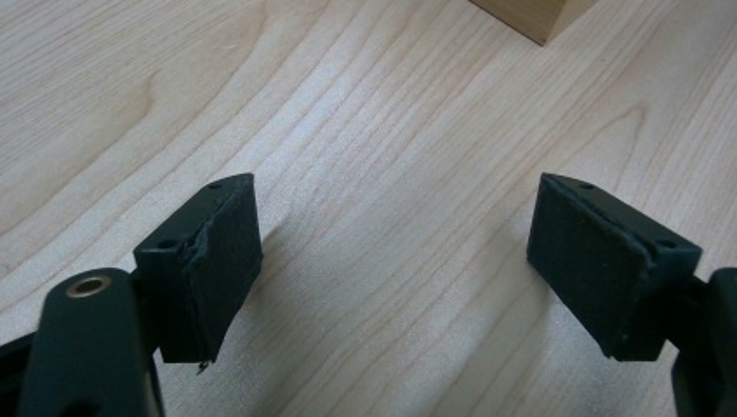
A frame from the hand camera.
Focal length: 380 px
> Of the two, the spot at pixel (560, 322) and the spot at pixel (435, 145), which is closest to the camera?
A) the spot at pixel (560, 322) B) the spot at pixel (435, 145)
A) the spot at pixel (560, 322)
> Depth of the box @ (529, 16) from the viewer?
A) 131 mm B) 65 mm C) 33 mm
A) 131 mm
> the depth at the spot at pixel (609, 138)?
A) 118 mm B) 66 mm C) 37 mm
A) 118 mm
